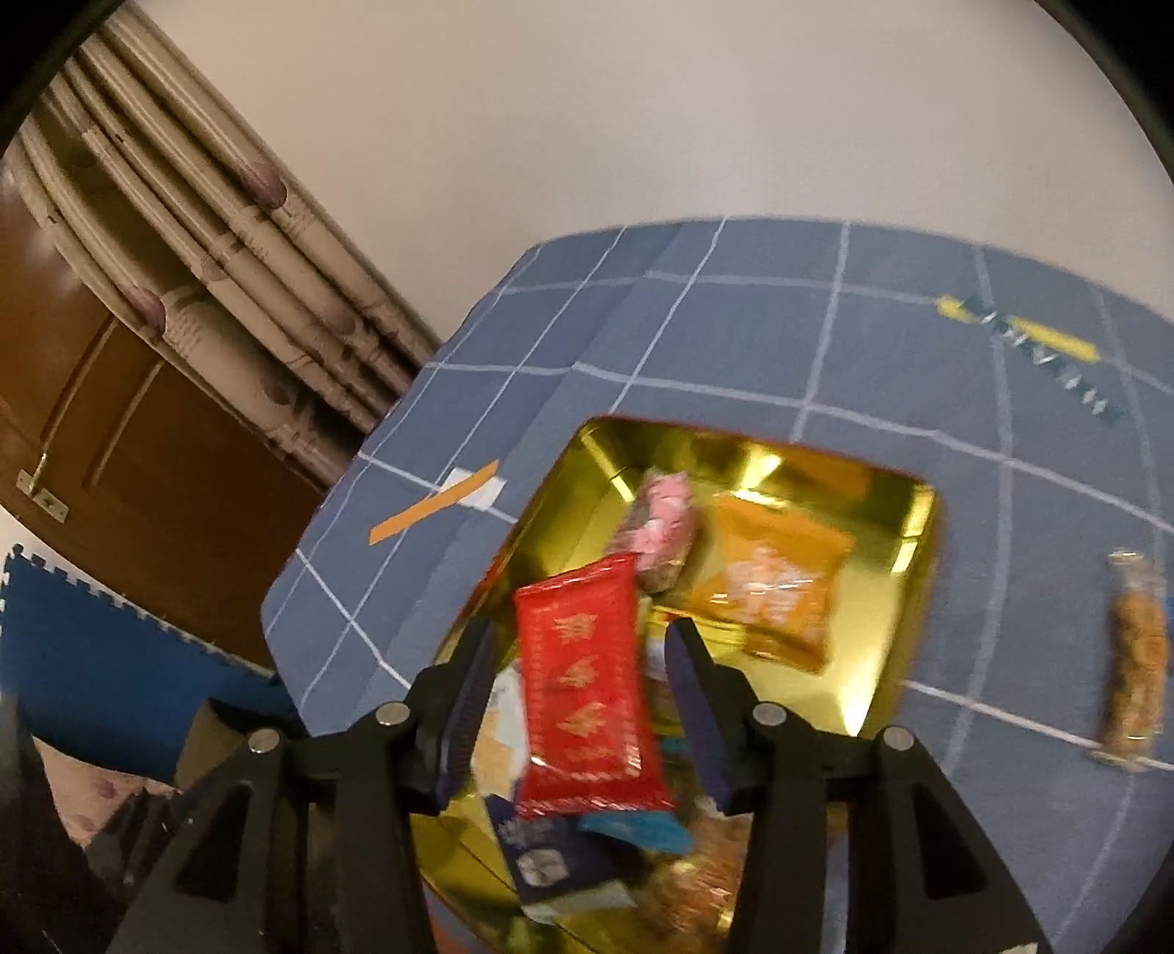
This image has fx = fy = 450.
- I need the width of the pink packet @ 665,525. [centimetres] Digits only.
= 3.4
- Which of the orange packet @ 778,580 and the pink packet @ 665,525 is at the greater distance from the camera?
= pink packet
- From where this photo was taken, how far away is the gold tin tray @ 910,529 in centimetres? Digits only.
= 15.5
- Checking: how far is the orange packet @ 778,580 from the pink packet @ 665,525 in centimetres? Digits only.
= 5.8
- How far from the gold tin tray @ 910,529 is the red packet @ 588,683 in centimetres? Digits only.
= 15.1
